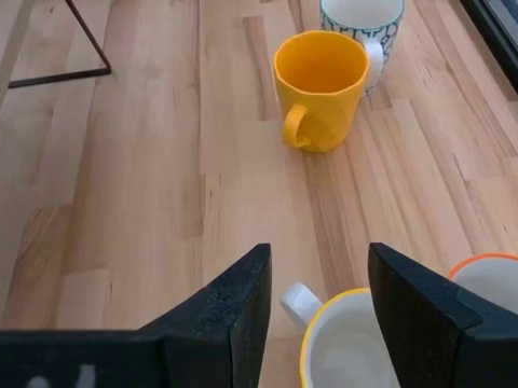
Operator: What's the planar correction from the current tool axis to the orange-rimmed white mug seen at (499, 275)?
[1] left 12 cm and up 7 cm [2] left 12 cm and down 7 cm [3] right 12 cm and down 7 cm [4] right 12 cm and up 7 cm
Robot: 3
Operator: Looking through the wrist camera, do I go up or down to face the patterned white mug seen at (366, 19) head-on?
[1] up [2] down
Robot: 1
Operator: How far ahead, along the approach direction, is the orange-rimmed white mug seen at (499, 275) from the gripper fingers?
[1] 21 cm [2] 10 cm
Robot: 2
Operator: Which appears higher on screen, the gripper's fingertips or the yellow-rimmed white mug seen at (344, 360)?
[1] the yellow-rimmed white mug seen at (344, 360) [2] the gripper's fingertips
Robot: 2
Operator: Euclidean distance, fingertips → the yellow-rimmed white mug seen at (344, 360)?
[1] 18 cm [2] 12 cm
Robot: 1
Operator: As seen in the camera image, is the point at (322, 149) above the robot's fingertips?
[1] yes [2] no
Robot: 1
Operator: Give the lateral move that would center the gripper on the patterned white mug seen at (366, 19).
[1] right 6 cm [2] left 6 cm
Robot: 1
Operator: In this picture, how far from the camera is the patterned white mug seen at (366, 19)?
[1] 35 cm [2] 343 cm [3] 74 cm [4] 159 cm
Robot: 1
